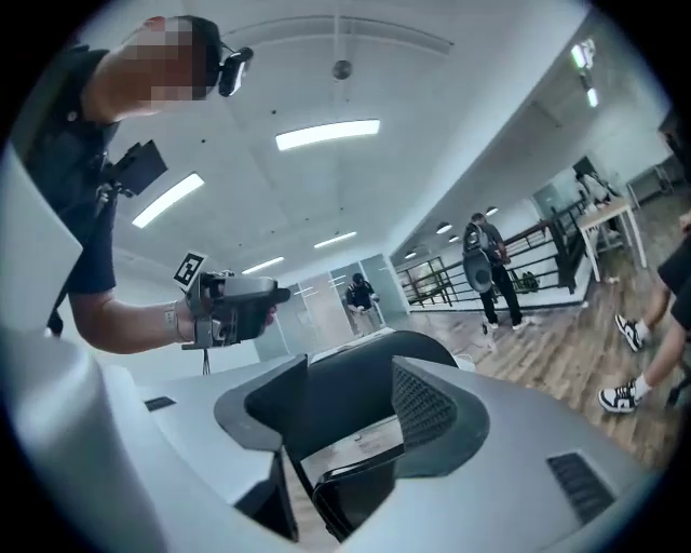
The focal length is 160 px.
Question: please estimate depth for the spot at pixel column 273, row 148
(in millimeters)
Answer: 2090mm

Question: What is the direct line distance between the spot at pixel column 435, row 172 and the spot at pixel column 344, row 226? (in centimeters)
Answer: 325.8cm

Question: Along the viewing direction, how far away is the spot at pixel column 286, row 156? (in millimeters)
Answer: 2313mm

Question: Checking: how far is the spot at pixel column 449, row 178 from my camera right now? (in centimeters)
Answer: 217.8cm

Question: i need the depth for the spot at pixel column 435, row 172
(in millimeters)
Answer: 2399mm

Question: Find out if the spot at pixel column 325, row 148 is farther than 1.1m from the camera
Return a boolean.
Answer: True

